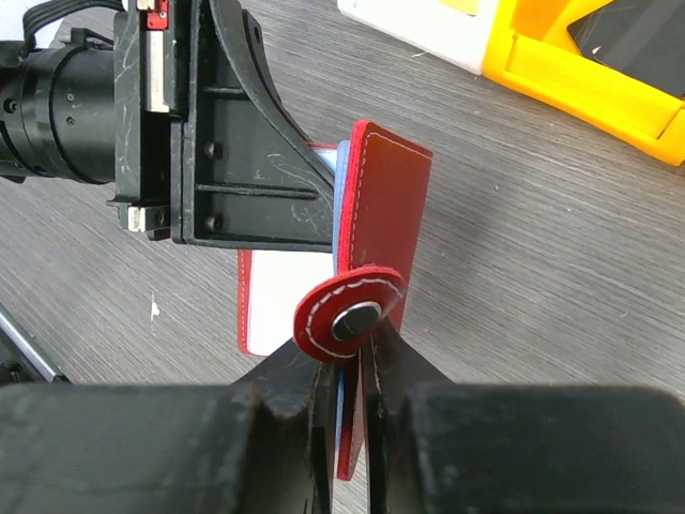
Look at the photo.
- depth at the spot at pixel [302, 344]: 0.092 m.
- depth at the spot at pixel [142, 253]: 0.402 m.
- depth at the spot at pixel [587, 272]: 0.256 m.
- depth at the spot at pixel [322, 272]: 0.171 m.
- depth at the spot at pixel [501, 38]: 0.252 m.
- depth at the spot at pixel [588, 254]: 0.257 m.
